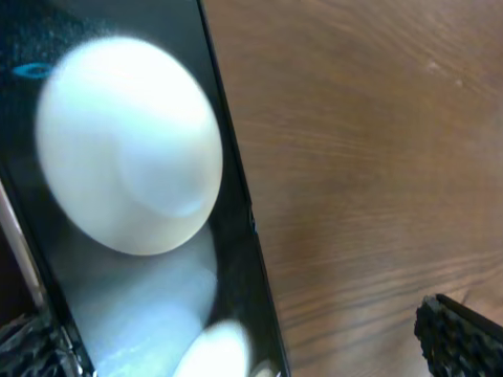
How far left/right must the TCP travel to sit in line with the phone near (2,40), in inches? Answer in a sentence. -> The TCP must translate sideways to align with the phone near (2,40), by 2.2 inches to the left.
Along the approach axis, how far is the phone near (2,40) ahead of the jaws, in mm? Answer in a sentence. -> The forward offset of the phone near (2,40) from the gripper's fingertips along the gripper's pointing direction is 9 millimetres.
